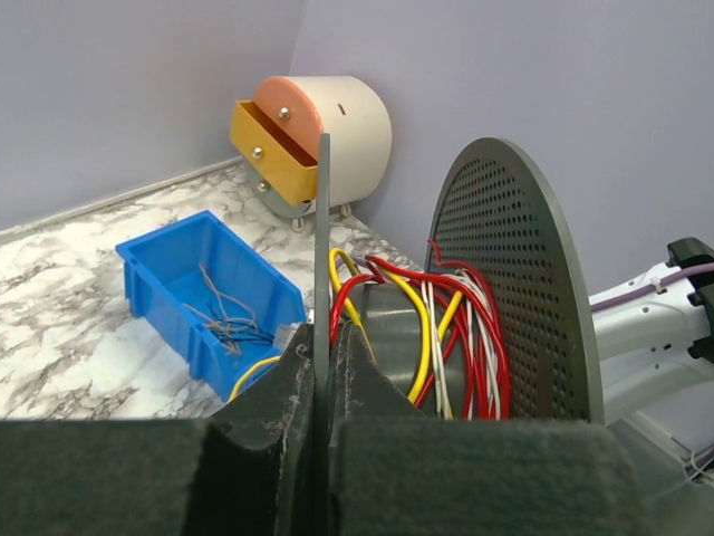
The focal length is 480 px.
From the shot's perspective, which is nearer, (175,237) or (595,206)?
(175,237)

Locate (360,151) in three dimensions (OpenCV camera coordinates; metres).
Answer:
(0.006, -0.203, 0.847)

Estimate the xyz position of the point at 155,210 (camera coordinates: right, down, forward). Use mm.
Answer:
(-361, -103, 862)

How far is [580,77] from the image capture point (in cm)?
70.1

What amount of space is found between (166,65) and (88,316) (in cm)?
41.8

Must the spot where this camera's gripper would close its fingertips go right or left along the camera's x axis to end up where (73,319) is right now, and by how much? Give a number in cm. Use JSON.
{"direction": "left", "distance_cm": 38.5}

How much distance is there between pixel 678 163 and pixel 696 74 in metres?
0.116

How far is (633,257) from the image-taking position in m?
0.759

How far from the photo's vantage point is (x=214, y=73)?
86.9 cm

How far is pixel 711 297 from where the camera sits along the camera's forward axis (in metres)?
0.406

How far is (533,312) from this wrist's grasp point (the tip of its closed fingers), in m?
0.060

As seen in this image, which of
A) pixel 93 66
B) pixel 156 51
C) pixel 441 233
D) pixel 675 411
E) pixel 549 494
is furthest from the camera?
pixel 675 411

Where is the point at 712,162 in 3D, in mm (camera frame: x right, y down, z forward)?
(477, -141, 645)

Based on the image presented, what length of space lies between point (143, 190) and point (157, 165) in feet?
0.177

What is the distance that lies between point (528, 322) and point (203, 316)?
0.639 metres

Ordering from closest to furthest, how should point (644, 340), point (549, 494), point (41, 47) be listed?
point (549, 494), point (644, 340), point (41, 47)

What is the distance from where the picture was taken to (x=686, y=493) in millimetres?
764

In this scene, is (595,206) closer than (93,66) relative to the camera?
No

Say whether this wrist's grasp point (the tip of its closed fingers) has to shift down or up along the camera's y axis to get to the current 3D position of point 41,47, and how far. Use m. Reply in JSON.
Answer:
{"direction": "up", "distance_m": 0.307}

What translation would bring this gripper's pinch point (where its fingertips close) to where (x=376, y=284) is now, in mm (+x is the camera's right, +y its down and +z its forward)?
(15, -14, 36)

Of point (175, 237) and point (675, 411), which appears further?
point (675, 411)

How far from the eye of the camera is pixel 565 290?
12.5cm

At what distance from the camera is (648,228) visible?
28.61 inches

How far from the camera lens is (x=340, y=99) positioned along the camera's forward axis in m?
0.830

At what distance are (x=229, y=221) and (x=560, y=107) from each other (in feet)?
1.947

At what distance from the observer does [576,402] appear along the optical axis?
117 millimetres

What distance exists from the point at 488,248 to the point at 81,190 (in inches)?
32.29
